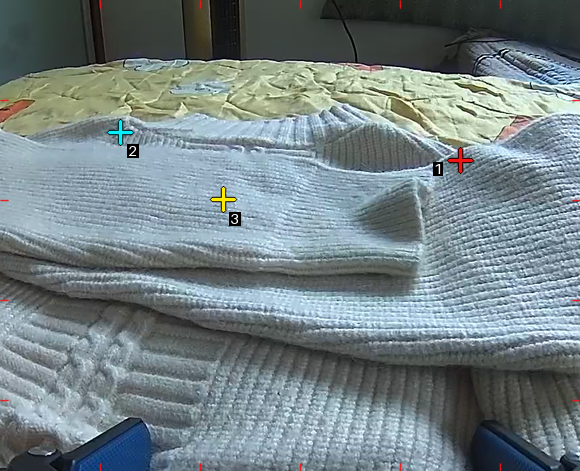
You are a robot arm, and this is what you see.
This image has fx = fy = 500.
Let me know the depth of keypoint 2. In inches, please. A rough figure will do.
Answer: 14 inches
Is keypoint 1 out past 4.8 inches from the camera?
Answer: Yep
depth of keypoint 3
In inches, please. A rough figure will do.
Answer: 9 inches
